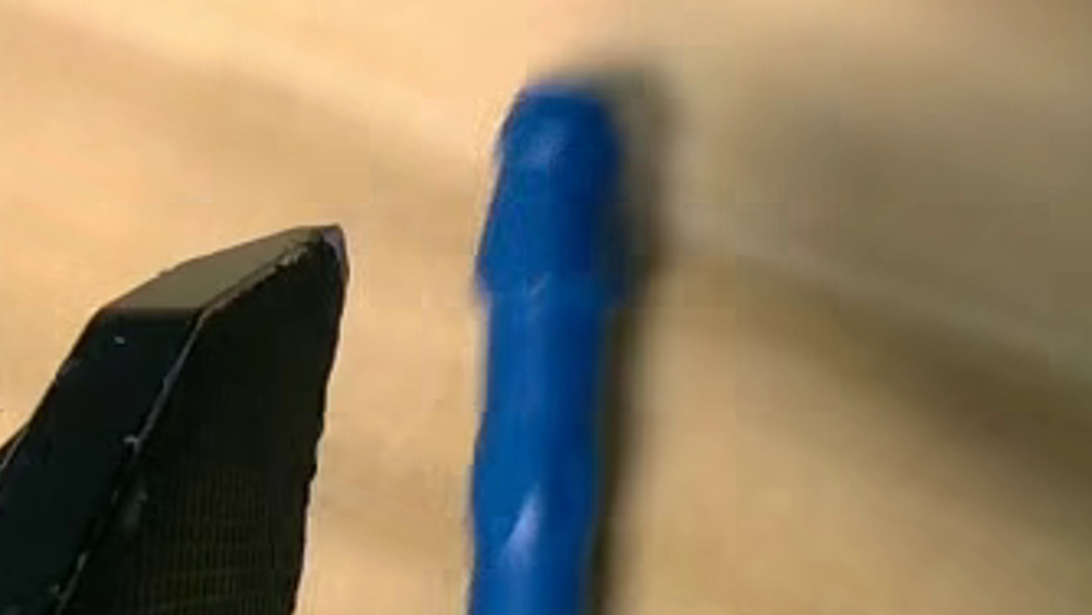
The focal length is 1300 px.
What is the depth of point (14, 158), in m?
0.206
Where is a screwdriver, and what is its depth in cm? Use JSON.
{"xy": [541, 413], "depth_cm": 17.8}
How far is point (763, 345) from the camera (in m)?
0.196
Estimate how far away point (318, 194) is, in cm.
20.3
